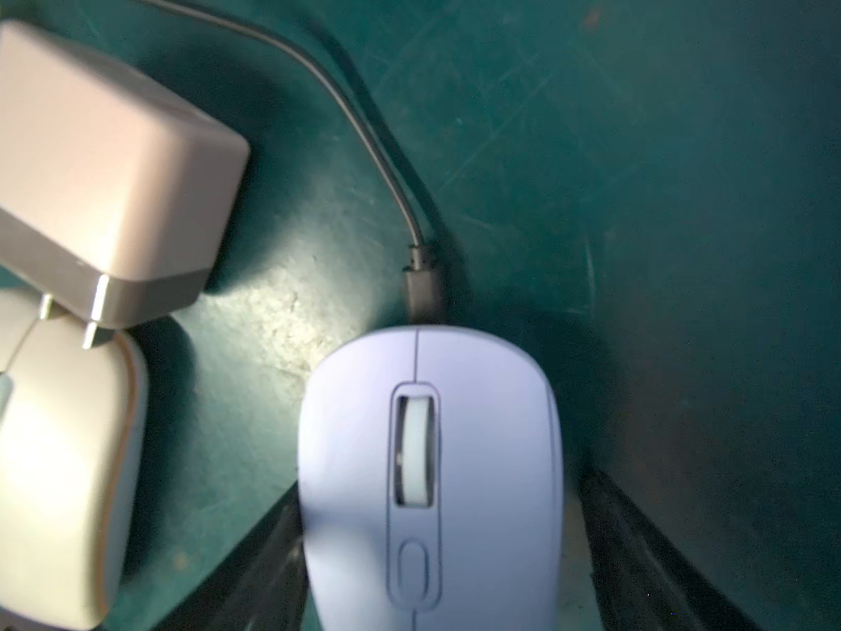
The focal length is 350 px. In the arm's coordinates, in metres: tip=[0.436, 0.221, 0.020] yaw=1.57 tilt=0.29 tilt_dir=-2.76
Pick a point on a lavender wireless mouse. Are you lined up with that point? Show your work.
Lavender wireless mouse: pixel (431, 465)
Going straight down, the gripper lands at: (444, 502)
Offset right in the image ~ 0.000 m
Offset up in the image ~ 0.024 m
Image right, in the arm's axes = (cos(yaw), sin(yaw)) = (cos(1.57), sin(1.57)) = (0.001, 1.000)
Image up, in the arm's axes = (-sin(yaw), cos(yaw)) = (-1.000, 0.001)
Move = offset right * image right + offset up * image up = 0.000 * (0.001, 1.000) + 0.024 * (-1.000, 0.001) = (-0.024, 0.000) m
Goal = tip + move = (0.436, 0.221) + (-0.024, 0.000) = (0.412, 0.221) m
Length of the move = sqrt((-0.024)**2 + 0.000**2) = 0.024 m
Lined up (within 0.02 m)? 0.024 >= 0.02, so no
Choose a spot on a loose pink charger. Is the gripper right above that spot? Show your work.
Loose pink charger: pixel (96, 168)
Going straight down, the gripper lands at: (444, 502)
Offset right in the image ~ -0.066 m
Offset up in the image ~ 0.078 m
Image right, in the arm's axes = (cos(yaw), sin(yaw)) = (cos(1.57), sin(1.57)) = (0.001, 1.000)
Image up, in the arm's axes = (-sin(yaw), cos(yaw)) = (-1.000, 0.001)
Move = offset right * image right + offset up * image up = -0.066 * (0.001, 1.000) + 0.078 * (-1.000, 0.001) = (-0.078, -0.066) m
Goal = tip + move = (0.436, 0.221) + (-0.078, -0.066) = (0.358, 0.155) m
Length of the move = sqrt((-0.078)**2 + (-0.066)**2) = 0.102 m
Lined up (within 0.02 m)? 0.102 >= 0.02, so no
